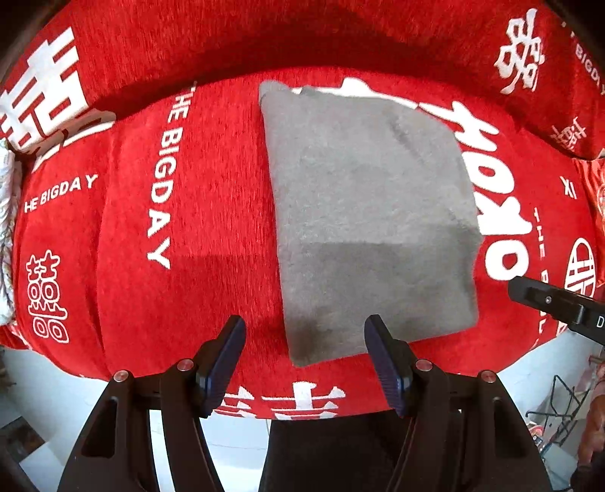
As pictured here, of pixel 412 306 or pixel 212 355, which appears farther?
pixel 412 306

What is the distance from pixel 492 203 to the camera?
0.25m

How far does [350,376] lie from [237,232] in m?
0.21

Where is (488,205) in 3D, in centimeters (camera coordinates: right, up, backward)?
(26.7, 7.4, -25.2)

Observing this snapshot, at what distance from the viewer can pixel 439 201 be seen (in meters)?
0.20

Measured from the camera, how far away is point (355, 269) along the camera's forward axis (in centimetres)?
19.2

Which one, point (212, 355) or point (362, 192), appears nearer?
point (212, 355)

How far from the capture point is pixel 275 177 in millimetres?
197

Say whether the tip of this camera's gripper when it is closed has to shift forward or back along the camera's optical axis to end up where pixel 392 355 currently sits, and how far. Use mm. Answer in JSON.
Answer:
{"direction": "back", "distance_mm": 47}

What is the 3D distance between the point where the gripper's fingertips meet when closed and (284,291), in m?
0.07

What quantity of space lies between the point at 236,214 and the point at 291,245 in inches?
3.51

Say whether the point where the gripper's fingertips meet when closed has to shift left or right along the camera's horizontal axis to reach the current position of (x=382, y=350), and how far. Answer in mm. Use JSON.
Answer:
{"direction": "right", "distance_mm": 34}

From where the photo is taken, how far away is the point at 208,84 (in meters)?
0.28

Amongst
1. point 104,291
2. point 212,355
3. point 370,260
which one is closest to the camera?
point 212,355

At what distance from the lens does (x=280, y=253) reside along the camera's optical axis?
0.20 metres

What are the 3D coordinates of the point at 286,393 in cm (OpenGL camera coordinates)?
(-2.0, -16.1, -24.2)

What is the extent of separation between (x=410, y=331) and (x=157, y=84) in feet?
1.57

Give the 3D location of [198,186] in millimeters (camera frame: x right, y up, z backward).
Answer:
(-122, 82, -246)

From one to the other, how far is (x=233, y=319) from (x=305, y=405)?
20.9 centimetres

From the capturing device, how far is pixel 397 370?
7.4 centimetres

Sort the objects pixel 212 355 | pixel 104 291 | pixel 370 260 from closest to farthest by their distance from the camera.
1. pixel 212 355
2. pixel 370 260
3. pixel 104 291

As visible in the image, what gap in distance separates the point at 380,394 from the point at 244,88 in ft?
1.52

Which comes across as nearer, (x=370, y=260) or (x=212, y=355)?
(x=212, y=355)

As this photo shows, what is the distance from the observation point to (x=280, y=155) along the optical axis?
19.6cm

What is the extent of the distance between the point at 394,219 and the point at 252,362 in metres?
0.21

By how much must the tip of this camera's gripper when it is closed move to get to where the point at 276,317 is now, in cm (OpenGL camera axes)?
(-2.7, -2.7, -10.3)

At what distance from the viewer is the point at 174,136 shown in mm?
258
